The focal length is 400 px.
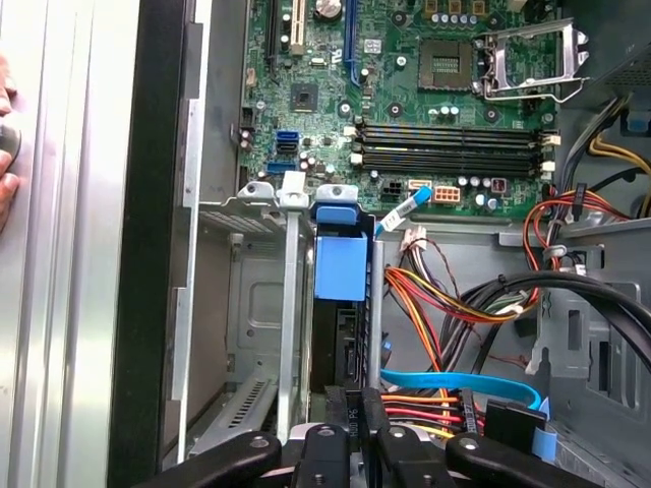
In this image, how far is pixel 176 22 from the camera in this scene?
0.160m

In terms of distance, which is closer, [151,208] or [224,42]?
[151,208]

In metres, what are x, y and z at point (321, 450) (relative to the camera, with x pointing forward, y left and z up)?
(0.101, 0.001, -0.051)

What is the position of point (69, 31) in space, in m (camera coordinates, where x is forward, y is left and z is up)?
(0.344, 0.221, 0.189)

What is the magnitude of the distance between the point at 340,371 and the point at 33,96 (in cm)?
35.9

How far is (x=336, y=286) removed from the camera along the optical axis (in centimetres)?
17.1

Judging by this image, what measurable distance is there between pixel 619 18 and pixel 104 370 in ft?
1.508

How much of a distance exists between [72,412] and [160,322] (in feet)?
0.834

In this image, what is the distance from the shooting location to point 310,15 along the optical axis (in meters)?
0.322

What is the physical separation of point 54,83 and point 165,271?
0.966ft

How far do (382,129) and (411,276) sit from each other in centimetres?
11.9

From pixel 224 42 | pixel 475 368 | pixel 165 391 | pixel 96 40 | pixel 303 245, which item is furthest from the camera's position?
pixel 96 40

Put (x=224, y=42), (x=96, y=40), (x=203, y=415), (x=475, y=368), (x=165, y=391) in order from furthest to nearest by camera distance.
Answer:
(x=96, y=40), (x=475, y=368), (x=224, y=42), (x=203, y=415), (x=165, y=391)

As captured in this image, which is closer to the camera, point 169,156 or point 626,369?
point 169,156

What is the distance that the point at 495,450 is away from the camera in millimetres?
101

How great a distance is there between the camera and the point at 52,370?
333mm

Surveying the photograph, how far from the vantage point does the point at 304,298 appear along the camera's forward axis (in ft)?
0.590

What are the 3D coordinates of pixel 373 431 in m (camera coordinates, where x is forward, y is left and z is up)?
(0.116, -0.014, -0.053)

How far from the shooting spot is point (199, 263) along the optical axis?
0.805 ft

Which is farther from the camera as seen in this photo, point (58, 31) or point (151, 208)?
point (58, 31)

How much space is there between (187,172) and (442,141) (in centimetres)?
21.4

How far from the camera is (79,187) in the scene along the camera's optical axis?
0.339 m

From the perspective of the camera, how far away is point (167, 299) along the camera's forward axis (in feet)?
0.513
